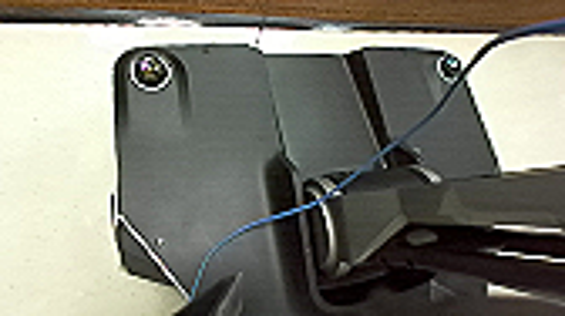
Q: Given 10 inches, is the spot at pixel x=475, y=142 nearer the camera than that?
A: no
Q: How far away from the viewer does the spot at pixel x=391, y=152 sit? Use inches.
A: 20.5 inches
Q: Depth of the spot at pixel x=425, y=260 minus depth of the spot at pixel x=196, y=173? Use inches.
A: -5.4 inches
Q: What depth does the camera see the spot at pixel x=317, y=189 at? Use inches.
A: 15.1 inches
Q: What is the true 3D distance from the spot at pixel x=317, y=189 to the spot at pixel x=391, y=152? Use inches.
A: 8.0 inches
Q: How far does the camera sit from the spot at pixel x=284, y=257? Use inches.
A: 16.1 inches
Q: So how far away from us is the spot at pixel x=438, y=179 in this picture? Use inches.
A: 15.8 inches
